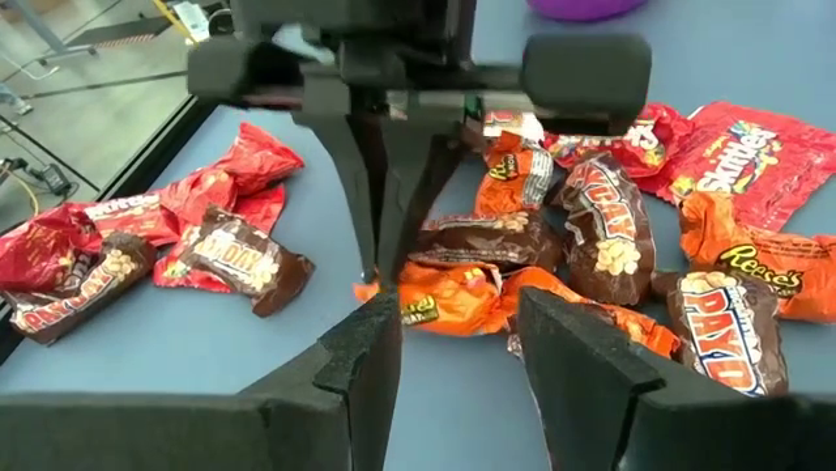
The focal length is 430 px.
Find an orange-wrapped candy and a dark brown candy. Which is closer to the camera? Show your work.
Orange-wrapped candy: at (448, 293), depth ≈ 18.0 cm
Dark brown candy: at (233, 250), depth ≈ 24.3 cm
Comparison: 18.0 < 24.3
Closer to the camera: orange-wrapped candy
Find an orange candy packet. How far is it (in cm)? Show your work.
Position in the image: (520, 165)
Edges: (487, 171), (547, 185)
Span in pixels = √((547 - 487)² + (185 - 171)²) = 62 px
Actual span ≈ 3.2 cm
Distance = focal length × actual span / span in pixels = 430 × 3.2 / 62 = 22.2 cm
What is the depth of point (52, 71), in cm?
354.7
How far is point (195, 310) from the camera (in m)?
0.247
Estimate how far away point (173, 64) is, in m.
3.029
